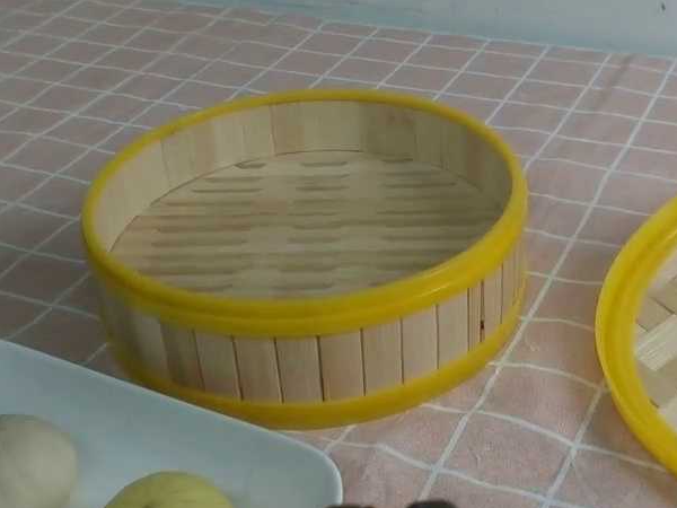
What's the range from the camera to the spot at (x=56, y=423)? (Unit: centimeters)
46.6 centimeters

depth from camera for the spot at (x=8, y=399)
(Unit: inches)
19.0 inches

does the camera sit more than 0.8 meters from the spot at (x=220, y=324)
no

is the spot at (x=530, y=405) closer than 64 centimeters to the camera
yes

